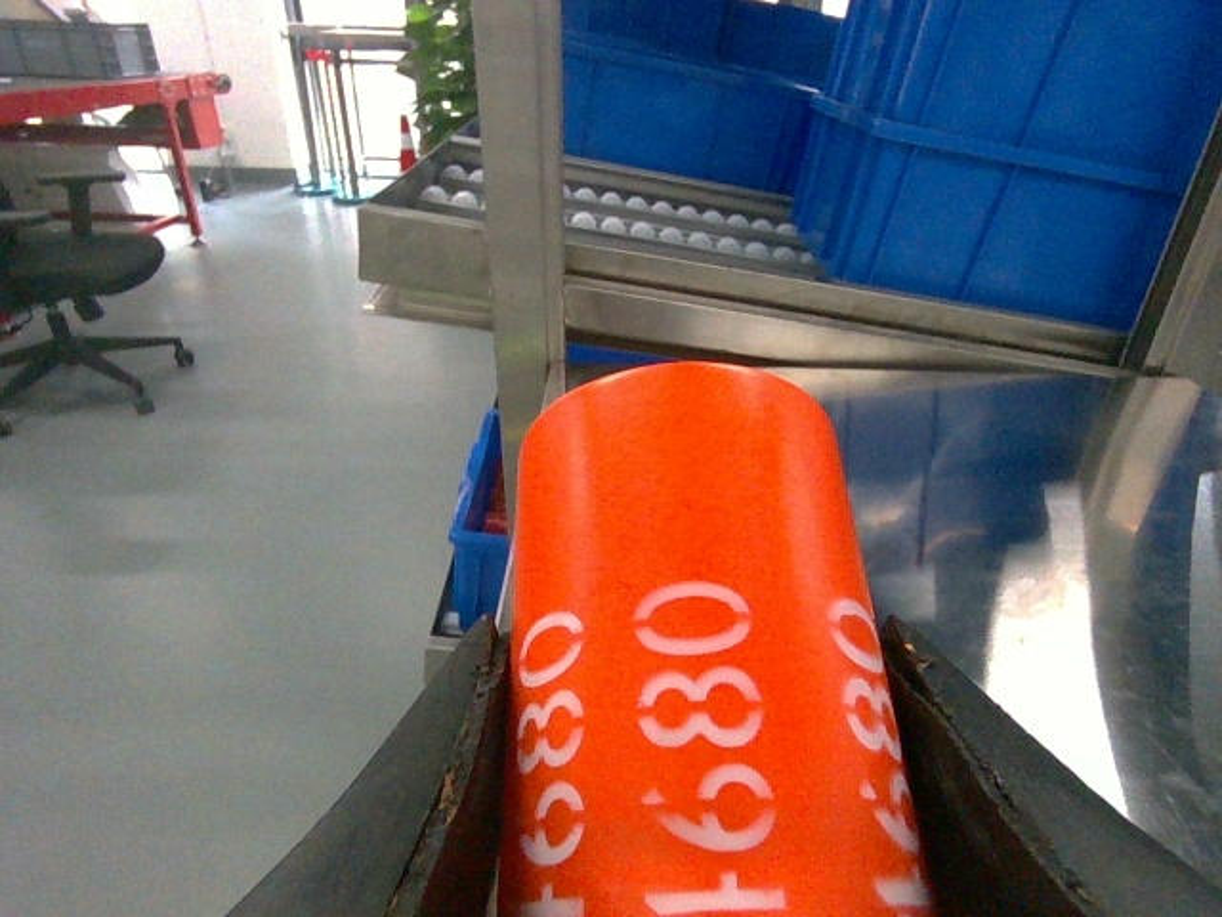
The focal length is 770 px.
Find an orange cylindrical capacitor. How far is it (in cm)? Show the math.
Position in the image: (676, 480)
Edge pixels: (510, 639), (877, 639)
Size in the image = 877 - 510 = 367 px
True size: about 4.0 cm
Distance from the camera = focal length * true size / size in the image = 770 * 4.0 / 367 = 8.4 cm
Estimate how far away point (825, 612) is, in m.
0.08
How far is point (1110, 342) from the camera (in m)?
0.78
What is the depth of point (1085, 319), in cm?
80.7
